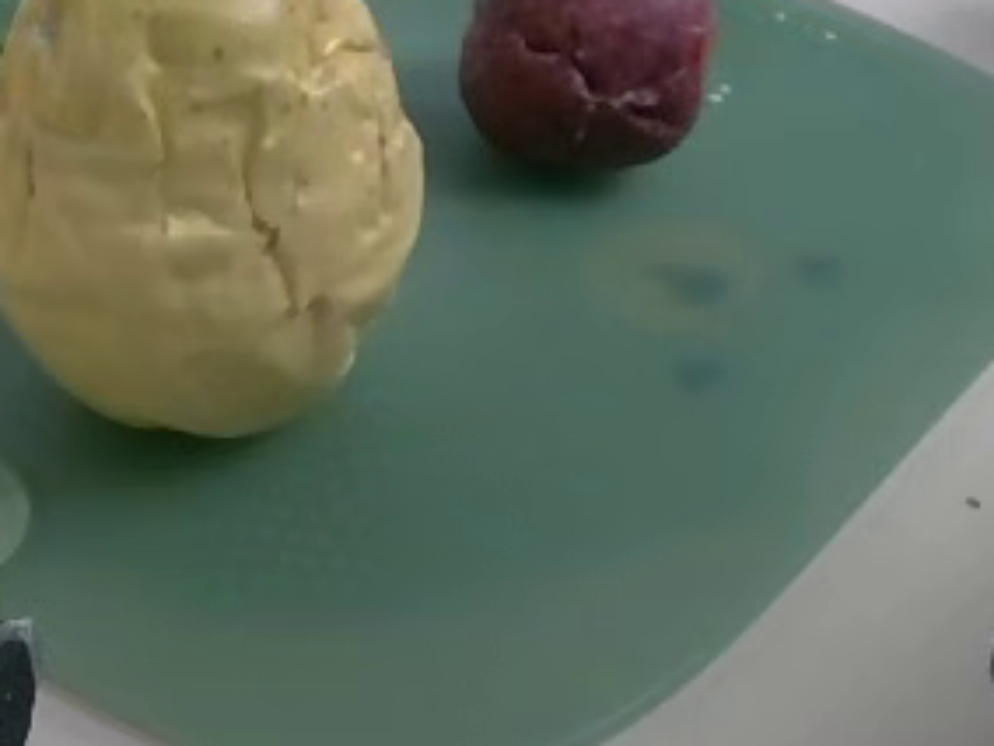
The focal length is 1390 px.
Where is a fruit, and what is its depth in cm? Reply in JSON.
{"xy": [194, 194], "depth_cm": 18.7}
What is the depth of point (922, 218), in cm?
31.7
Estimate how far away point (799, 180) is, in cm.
32.2
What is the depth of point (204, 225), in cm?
18.9
